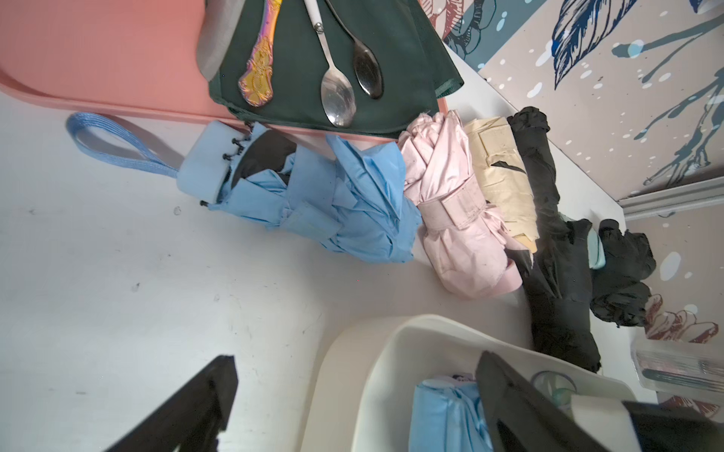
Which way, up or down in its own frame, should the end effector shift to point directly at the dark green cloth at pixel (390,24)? Up
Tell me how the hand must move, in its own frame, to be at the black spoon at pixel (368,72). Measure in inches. Right 0.5 in, up 3.9 in, forward 9.7 in
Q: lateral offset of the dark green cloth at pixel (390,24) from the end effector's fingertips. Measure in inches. Right 1.5 in
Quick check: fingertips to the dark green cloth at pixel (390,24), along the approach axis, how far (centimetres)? ~29.7 cm
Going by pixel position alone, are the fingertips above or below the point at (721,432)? Above
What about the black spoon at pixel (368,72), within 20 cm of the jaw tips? No
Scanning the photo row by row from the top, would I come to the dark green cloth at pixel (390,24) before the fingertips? Yes
